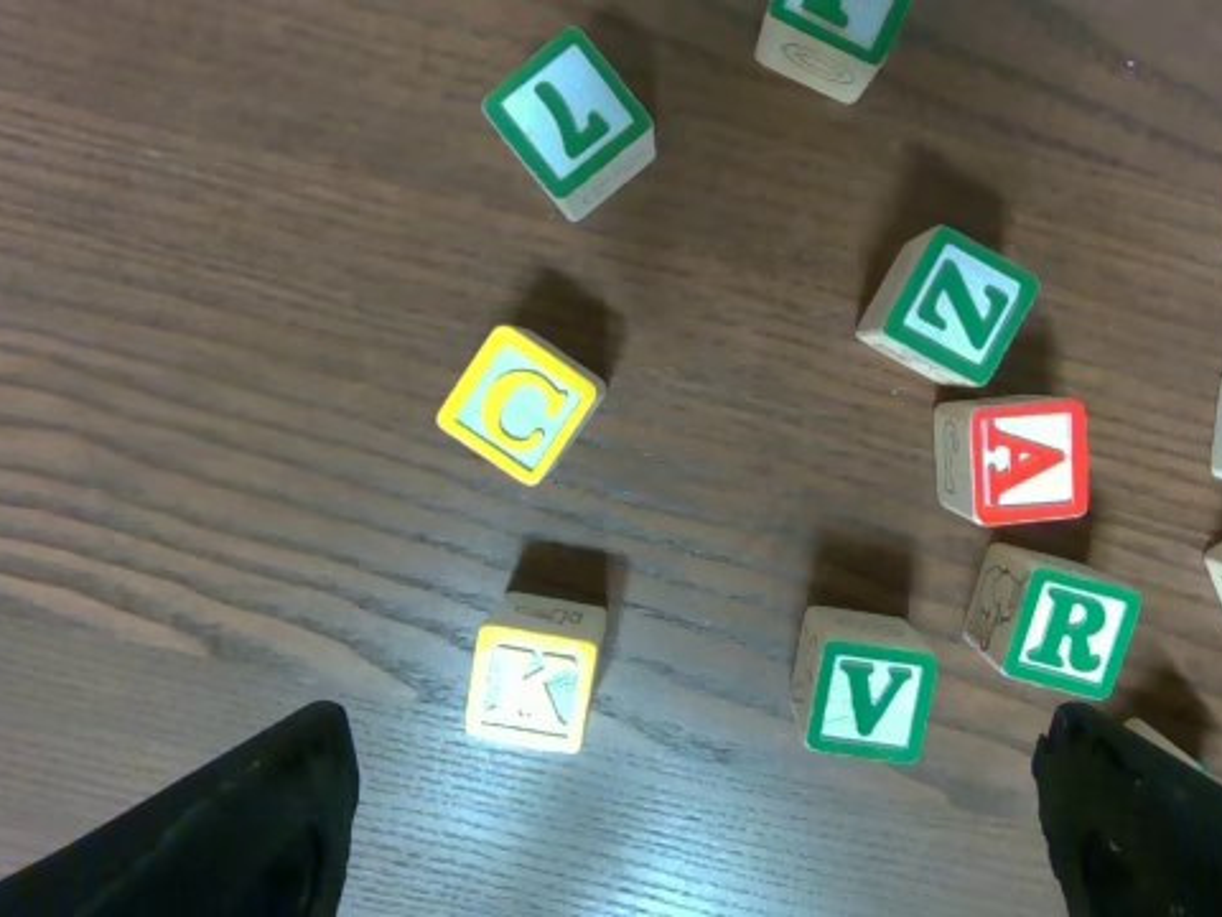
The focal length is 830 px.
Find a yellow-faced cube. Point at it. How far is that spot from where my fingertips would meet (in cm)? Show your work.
Where the fingertips would meet: at (682, 753), depth ≈ 9.5 cm
Yellow-faced cube: at (523, 398), depth ≈ 20.0 cm
Ahead = object depth - fingertip depth = 20.0 - 9.5 = 10.5 cm
Right of the fingertips ≈ -3.9 cm
Down from the fingertips ≈ -4.9 cm
Straight-line distance = sqrt(ahead^2 + right^2 + down^2) = sqrt(10.5^2 + (-3.9)^2 + (-4.9)^2) = 12.2 cm
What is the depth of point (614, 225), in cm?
22.6
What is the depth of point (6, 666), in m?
0.24
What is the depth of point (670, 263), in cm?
22.7
